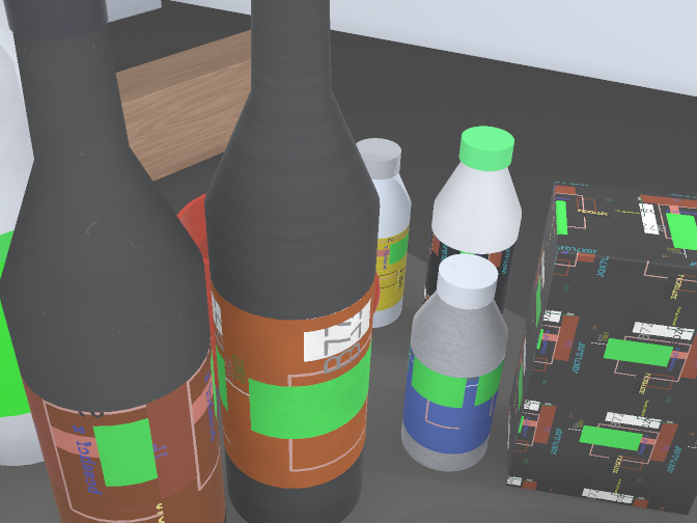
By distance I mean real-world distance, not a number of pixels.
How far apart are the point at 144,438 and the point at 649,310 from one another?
231 mm

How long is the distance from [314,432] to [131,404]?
11.3 cm

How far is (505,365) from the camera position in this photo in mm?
554

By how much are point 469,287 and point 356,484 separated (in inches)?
4.87

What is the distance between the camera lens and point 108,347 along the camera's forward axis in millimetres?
290

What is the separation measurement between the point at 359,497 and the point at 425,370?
0.272 ft

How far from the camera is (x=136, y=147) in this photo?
2.256 meters

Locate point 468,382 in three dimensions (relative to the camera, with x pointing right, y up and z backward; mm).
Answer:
(63, -63, -439)

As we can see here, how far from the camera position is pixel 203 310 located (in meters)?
0.322

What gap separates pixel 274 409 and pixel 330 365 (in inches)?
1.40

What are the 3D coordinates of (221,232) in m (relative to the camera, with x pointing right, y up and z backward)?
(-0.052, 0.012, -0.341)

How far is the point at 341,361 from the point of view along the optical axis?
0.378 meters

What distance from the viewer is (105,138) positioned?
27.1 centimetres

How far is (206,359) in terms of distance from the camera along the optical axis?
1.098 feet

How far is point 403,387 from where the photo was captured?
53.4cm

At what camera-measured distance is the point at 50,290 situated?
0.928ft

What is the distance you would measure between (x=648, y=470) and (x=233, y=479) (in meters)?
0.219

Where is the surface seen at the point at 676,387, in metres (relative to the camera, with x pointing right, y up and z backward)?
(0.160, -0.061, -0.411)

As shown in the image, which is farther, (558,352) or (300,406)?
(558,352)
